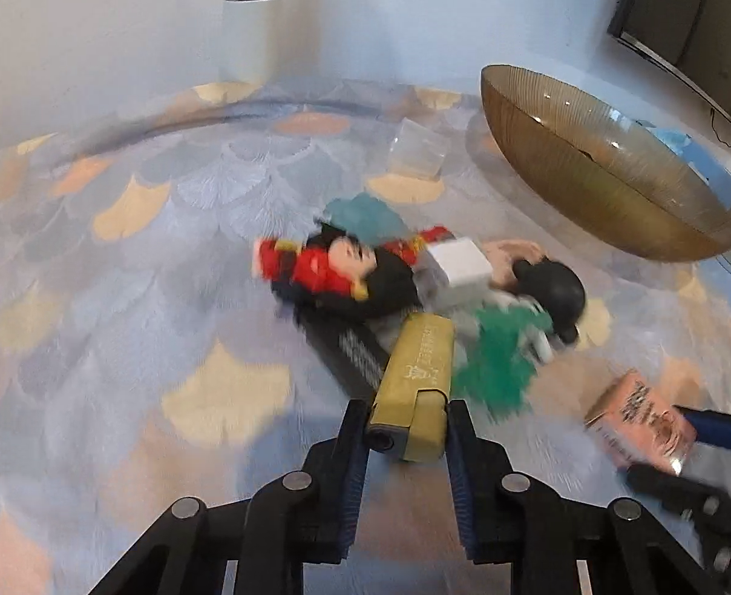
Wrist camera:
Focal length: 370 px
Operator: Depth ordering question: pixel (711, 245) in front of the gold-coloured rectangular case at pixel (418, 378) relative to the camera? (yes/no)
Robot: no
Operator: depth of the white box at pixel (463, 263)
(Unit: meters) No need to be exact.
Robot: It's 0.17 m away.
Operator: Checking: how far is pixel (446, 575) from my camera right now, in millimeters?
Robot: About 105 mm.
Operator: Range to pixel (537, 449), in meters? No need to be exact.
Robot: Roughly 0.14 m.
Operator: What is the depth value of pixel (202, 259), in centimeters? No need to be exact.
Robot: 18 cm from the camera.
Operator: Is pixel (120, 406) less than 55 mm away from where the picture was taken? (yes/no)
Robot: no
